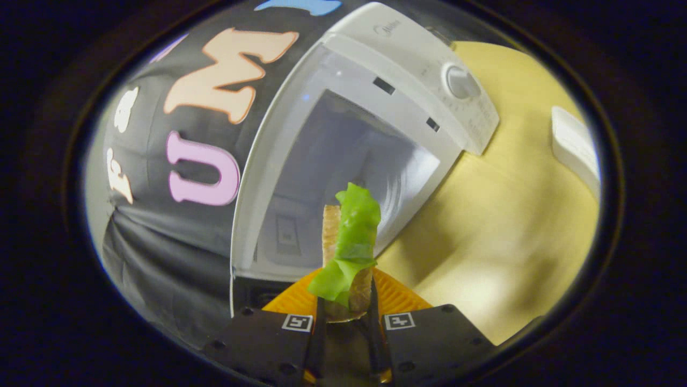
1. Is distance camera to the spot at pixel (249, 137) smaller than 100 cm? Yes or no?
yes
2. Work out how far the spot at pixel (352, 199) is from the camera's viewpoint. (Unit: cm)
13.0
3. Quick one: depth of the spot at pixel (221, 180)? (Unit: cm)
48.7
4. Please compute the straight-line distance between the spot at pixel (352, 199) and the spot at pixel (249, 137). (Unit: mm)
472
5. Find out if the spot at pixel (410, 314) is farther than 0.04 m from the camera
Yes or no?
yes
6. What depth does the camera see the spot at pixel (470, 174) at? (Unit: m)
0.209
